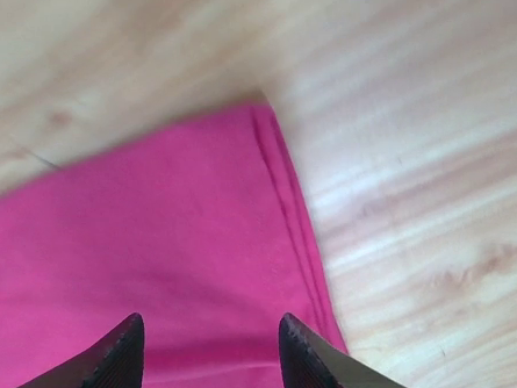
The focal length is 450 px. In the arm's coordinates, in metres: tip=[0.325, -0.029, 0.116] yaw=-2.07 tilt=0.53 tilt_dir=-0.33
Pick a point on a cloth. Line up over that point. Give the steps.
Cloth: at (180, 228)
Spot straight below the gripper: (230, 242)
Error right in the picture ~ -0.026 m
Error up in the picture ~ 0.006 m
Picture right, in the arm's axes = (cos(yaw), sin(yaw)) = (cos(-2.07), sin(-2.07)) = (-0.479, -0.878)
Picture up, in the arm's axes = (-sin(yaw), cos(yaw)) = (0.878, -0.479)
Move = error right * picture right + error up * picture up = -0.026 * (-0.479, -0.878) + 0.006 * (0.878, -0.479) = (0.018, 0.020) m
New position = tip + move = (0.325, -0.029) + (0.018, 0.020) = (0.343, -0.009) m
Length of the move = sqrt(0.018**2 + 0.020**2) = 0.027 m
Lined up before the move (within 0.02 m)? 0.027 >= 0.02, so no
